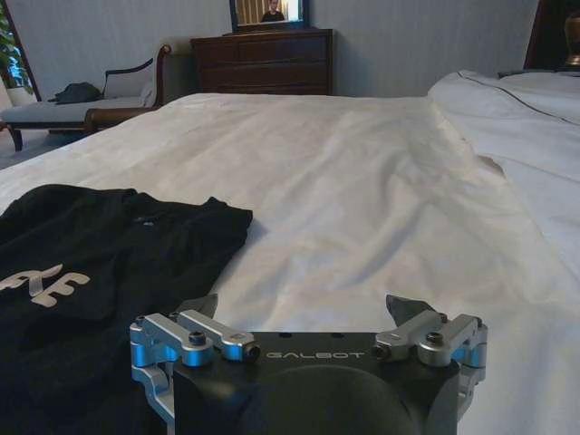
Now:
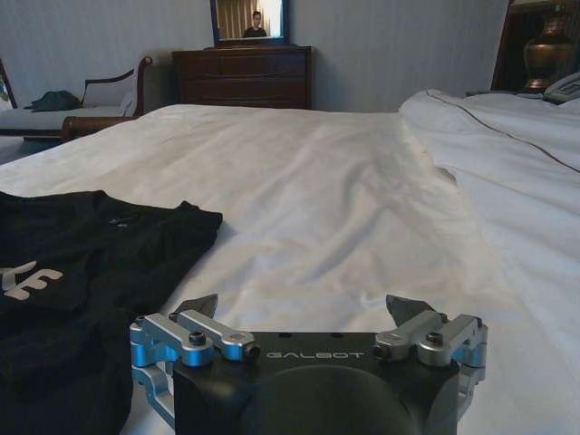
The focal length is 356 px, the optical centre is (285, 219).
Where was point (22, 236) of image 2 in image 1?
[48, 237]
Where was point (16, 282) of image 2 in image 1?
[43, 287]
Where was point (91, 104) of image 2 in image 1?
[112, 95]
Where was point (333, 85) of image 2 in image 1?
[355, 69]
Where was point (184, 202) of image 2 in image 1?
[211, 198]
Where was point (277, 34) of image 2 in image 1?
[296, 18]
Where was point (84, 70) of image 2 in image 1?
[104, 61]
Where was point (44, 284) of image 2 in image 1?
[72, 289]
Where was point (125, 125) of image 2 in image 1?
[146, 116]
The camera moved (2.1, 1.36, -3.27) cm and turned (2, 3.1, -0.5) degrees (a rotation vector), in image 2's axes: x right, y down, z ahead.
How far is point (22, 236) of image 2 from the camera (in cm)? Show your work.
In image 1: (48, 237)
Lens distortion: small
Corrected for the turn = (48, 237) rotated by (-2, -3.1, 0.5) degrees = (18, 248)
Shift in y = 248 - 236 = 12 px
Pixels from centre = 248 - 219 = 29 px
Depth = (focal length · move down - pixels from centre · move ahead) / shift = (356 · 1.36 - 29 · (-3.27)) / 12 = (484.16 - (-94.83)) / 12 = 578.99 / 12 = 48.2 cm
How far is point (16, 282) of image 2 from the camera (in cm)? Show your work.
In image 1: (43, 287)
Lens distortion: small
Corrected for the turn = (43, 287) rotated by (-2, -3.1, 0.5) degrees = (11, 301)
Shift in y = 301 - 282 = 19 px
Pixels from centre = 301 - 219 = 82 px
Depth = (focal length · move down - pixels from centre · move ahead) / shift = (356 · 1.36 - 82 · (-3.27)) / 19 = (484.16 - (-268.14)) / 19 = 752.3 / 19 = 39.6 cm
